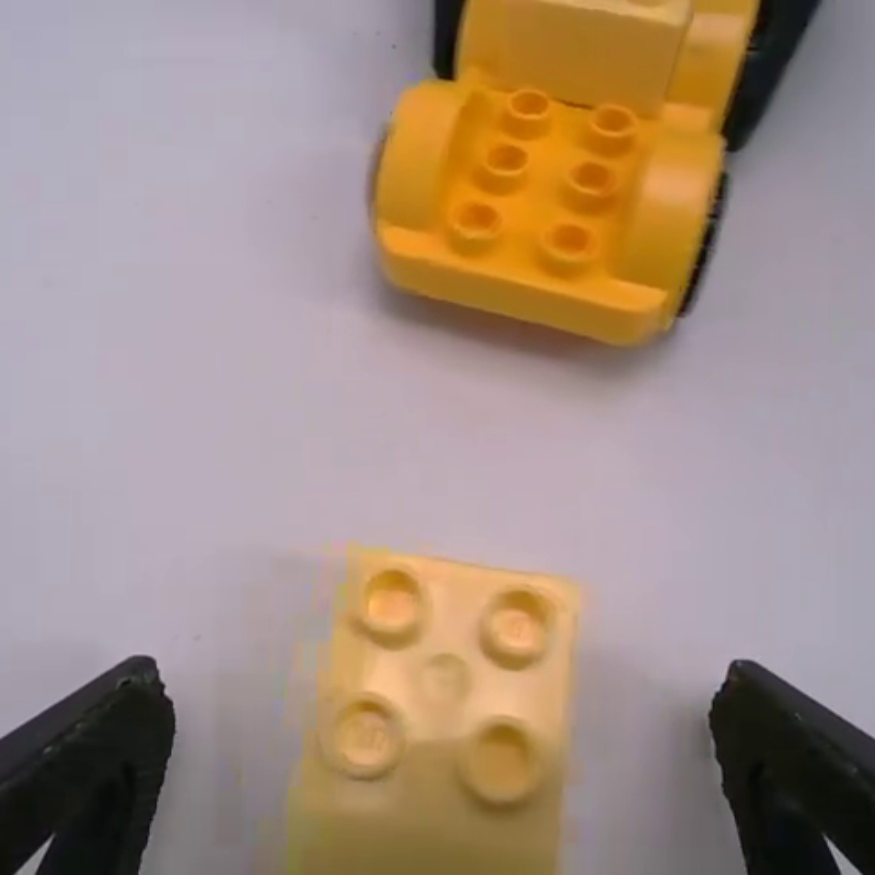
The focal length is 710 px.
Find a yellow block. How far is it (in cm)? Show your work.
Pixel: (432, 764)
Edge pixels: (319, 712), (568, 733)
Span in pixels = sqrt((568 - 319)^2 + (733 - 712)^2) = 250 px
Actual span ≈ 3.0 cm
Depth = focal length * actual span / span in pixels = 710 * 3.0 / 250 = 8.5 cm
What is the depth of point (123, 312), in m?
0.141
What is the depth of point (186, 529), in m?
0.119
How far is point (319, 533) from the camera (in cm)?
11.8
